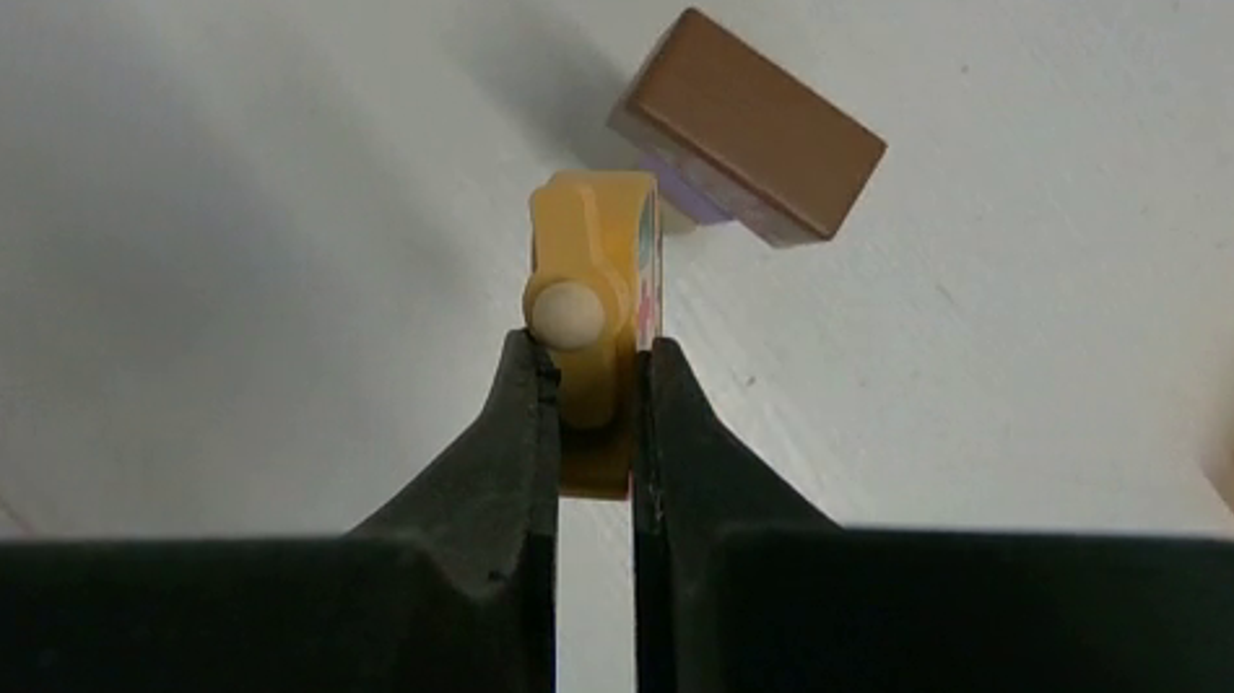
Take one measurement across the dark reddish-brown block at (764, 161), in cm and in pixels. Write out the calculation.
Real size ≈ 5.9 cm
Edge pixels: (640, 74), (844, 217)
Apparent size = √((844 - 640)² + (217 - 74)²) = 249 px
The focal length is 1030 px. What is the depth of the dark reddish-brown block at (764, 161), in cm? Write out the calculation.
Distance = focal length · real size / apparent size = 1030 · 5.9 / 249 = 24.4 cm
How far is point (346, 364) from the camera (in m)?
0.320
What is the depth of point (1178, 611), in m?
0.032
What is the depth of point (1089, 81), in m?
0.375
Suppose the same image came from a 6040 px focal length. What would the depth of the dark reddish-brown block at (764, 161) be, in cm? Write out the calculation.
Distance = focal length · real size / apparent size = 6040 · 5.9 / 249 = 143.1 cm
